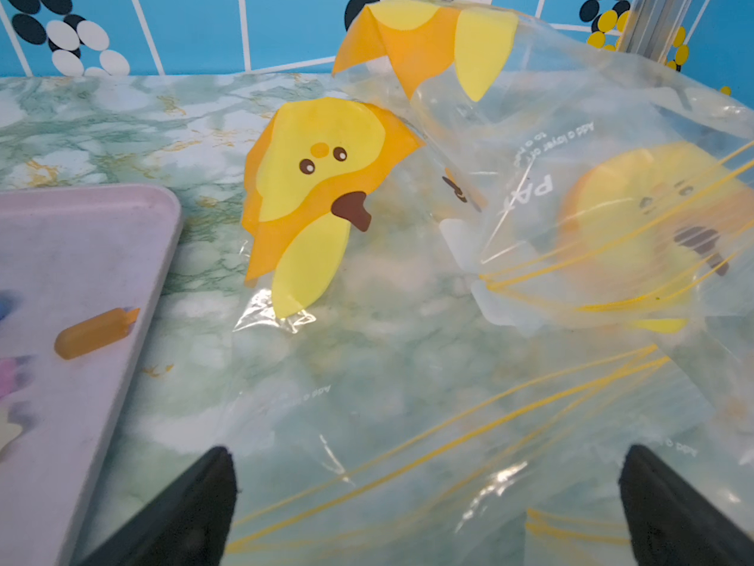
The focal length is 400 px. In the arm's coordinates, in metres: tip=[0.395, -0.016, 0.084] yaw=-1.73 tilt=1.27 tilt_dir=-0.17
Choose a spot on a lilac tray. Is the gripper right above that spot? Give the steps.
Lilac tray: pixel (70, 252)
Where the gripper would land: (406, 543)
Gap right in the image: about -0.185 m
Gap up in the image: about 0.114 m
Image right, in the arm's axes = (cos(yaw), sin(yaw)) = (cos(-1.73), sin(-1.73)) = (-0.159, -0.987)
Image up, in the arm's axes = (-sin(yaw), cos(yaw)) = (0.987, -0.159)
Move = gap right * image right + gap up * image up = -0.185 * (-0.159, -0.987) + 0.114 * (0.987, -0.159) = (0.142, 0.164) m
Goal = tip + move = (0.395, -0.016) + (0.142, 0.164) = (0.537, 0.148) m
Length of the move = sqrt(0.142^2 + 0.164^2) = 0.217 m
Lined up (within 0.02 m)? 0.217 >= 0.02, so no
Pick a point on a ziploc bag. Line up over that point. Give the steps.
Ziploc bag: pixel (424, 421)
Where the gripper would land: (406, 543)
Gap right in the image: about 0.006 m
Gap up in the image: about 0.040 m
Image right, in the arm's axes = (cos(yaw), sin(yaw)) = (cos(-1.73), sin(-1.73)) = (-0.159, -0.987)
Image up, in the arm's axes = (-sin(yaw), cos(yaw)) = (0.987, -0.159)
Move = gap right * image right + gap up * image up = 0.006 * (-0.159, -0.987) + 0.040 * (0.987, -0.159) = (0.039, -0.012) m
Goal = tip + move = (0.395, -0.016) + (0.039, -0.012) = (0.434, -0.028) m
Length of the move = sqrt(0.039^2 + (-0.012)^2) = 0.041 m
Lined up before moving (within 0.02 m)? 0.041 >= 0.02, so no
